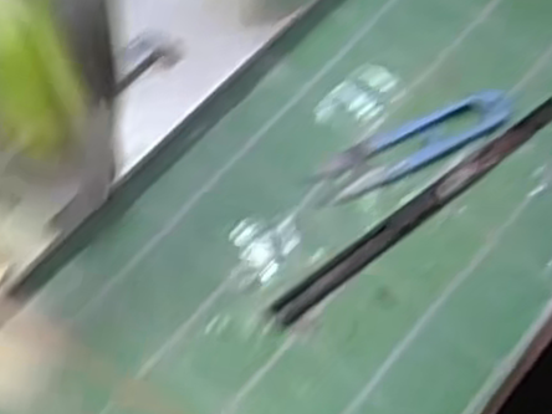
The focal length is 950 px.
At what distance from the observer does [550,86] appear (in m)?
0.481

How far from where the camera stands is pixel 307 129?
463 mm

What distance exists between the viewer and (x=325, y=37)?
485 millimetres

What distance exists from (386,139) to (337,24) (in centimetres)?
6.9

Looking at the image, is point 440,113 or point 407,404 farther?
point 440,113

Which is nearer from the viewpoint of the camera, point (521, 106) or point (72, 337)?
point (72, 337)

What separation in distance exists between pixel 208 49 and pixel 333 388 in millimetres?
169

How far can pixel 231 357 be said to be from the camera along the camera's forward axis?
0.411 metres

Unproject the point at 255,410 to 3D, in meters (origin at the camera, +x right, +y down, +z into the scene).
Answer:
(-0.009, 0.087, 0.401)

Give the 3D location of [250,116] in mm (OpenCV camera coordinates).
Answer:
(-13, -44, 465)

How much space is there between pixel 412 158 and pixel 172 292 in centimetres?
13.2

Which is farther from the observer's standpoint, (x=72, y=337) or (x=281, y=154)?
(x=281, y=154)

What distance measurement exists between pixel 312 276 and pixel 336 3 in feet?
0.482

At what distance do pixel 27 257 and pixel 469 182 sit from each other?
0.680 ft

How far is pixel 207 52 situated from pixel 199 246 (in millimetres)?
93

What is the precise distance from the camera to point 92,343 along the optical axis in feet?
1.309

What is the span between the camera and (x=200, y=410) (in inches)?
15.66

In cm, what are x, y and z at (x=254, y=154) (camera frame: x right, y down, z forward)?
(-1.0, -2.5, 45.5)

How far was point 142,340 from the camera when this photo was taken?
40.6 cm

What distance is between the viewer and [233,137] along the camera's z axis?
459 millimetres

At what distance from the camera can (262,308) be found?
0.423 metres
